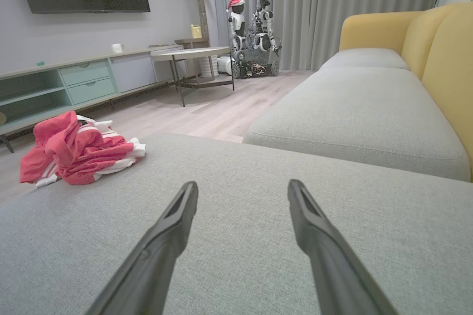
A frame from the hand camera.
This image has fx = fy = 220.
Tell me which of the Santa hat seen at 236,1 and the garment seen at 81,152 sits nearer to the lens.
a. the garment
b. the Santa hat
a. the garment
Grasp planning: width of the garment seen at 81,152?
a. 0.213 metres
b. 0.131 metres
b. 0.131 metres
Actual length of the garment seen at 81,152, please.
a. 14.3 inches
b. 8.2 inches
b. 8.2 inches
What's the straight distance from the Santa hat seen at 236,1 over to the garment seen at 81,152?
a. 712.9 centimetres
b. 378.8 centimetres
b. 378.8 centimetres
